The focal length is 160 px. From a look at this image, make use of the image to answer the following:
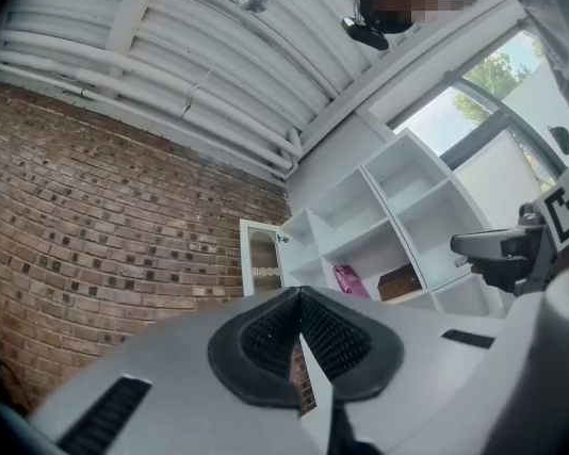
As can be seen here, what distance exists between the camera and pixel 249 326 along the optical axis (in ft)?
0.227

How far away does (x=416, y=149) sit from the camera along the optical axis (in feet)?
1.846

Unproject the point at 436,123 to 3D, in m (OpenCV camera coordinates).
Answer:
(1.392, -0.944, 0.920)

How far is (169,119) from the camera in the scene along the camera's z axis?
868 millimetres

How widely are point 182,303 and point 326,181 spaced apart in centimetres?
132.0

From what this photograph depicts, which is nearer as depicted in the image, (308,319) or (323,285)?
(308,319)

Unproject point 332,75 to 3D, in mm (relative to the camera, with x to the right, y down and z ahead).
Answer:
(410, -1363, 1031)

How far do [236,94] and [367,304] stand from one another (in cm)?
160.5

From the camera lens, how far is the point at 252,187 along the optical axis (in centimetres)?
138.7

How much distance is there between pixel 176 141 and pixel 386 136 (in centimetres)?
159.5

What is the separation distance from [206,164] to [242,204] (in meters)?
0.430

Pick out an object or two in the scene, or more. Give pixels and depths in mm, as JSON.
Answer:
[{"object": "door", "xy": [261, 260], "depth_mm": 929}]

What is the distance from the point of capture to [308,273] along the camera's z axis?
3.517 ft

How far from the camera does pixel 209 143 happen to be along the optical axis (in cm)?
106.8

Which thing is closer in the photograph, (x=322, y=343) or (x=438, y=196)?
(x=322, y=343)

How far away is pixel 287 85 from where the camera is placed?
1080 millimetres

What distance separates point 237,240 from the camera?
3.411 ft

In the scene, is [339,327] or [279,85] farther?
[279,85]
